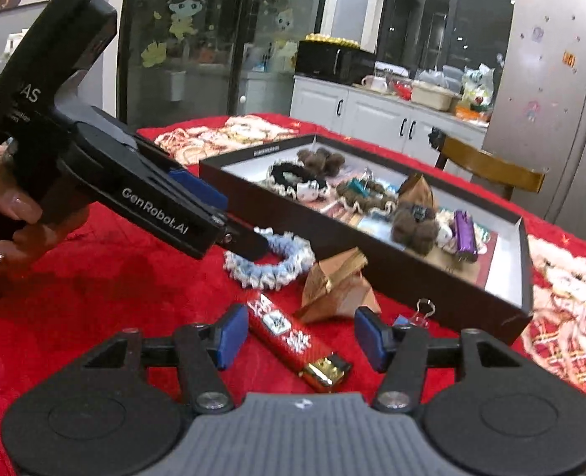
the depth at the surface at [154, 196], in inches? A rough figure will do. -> 5
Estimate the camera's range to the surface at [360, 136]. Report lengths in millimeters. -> 1872
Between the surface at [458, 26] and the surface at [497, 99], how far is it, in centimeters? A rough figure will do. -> 107
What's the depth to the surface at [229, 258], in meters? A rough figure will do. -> 0.23
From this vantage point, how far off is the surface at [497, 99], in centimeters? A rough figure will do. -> 101
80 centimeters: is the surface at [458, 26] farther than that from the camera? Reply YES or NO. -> YES
